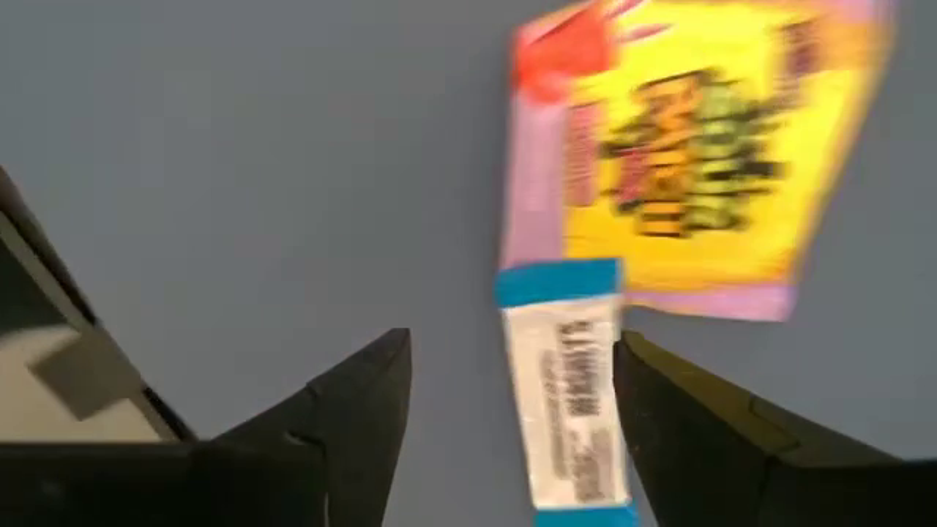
the yellow packet located at (688, 161) distance from fingertips (cm): 6
gripper approach distance the blue-and-white bar located at (564, 394) (cm): 2
wrist-cam TCP alignment to the blue-and-white bar located at (564, 394) (cm): right 2 / down 3
